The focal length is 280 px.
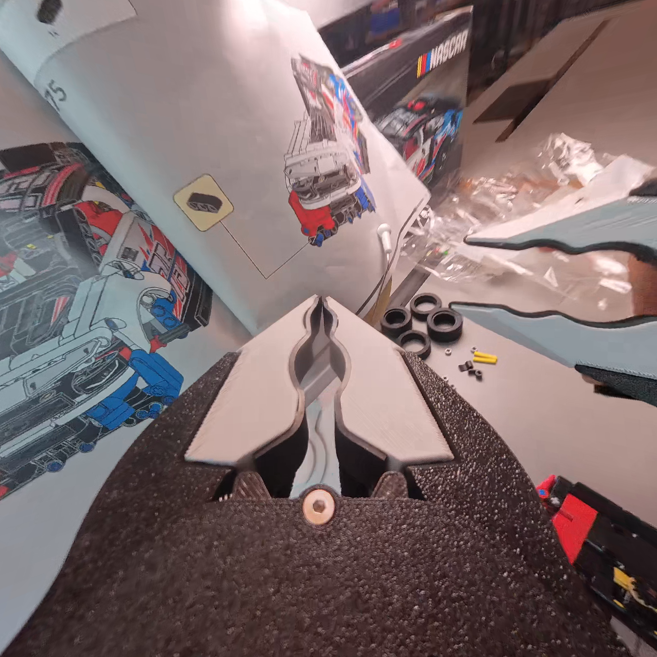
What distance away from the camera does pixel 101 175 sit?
0.397 feet

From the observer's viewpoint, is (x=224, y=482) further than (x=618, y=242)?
No

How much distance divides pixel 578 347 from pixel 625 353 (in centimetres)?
1.5

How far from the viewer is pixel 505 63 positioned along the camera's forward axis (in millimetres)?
2966

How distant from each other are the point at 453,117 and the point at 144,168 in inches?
18.87

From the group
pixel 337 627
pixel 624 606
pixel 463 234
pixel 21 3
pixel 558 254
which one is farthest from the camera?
pixel 463 234

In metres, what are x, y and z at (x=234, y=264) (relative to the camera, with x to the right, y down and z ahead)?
(-0.049, -0.033, 0.142)

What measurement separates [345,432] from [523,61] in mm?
1346

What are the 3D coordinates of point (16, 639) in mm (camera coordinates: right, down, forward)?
(-46, 46, 40)

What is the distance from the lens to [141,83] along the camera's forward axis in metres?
0.115

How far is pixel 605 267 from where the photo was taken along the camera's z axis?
0.322 m

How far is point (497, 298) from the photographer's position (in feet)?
1.235

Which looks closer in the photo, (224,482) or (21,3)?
(224,482)

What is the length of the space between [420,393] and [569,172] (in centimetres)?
51.0

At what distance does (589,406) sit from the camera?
26.5cm

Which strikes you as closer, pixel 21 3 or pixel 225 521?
pixel 225 521

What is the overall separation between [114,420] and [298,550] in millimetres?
126

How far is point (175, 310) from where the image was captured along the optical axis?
0.134 m

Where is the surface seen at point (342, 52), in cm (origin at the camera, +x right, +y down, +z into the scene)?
(1.6, -32.3, 32.7)

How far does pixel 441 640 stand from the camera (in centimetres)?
3.8

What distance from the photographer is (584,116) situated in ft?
1.829

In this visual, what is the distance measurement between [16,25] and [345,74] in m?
0.307

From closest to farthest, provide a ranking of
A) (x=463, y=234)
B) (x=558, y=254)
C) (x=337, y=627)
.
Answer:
(x=337, y=627) < (x=558, y=254) < (x=463, y=234)
